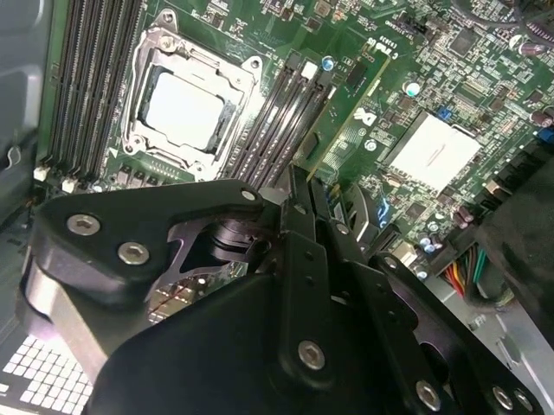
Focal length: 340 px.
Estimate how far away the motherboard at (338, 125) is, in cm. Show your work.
Physical size ≈ 32.5 cm
Edges: (45, 89), (525, 148)
Apparent size = √((525 − 45)² + (148 − 89)²) = 484 px
Depth = focal length × physical size ÷ apparent size = 340 × 32.5 ÷ 484 = 22.8 cm
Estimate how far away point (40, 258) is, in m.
0.068
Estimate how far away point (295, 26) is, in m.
0.197
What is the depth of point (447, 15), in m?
0.191
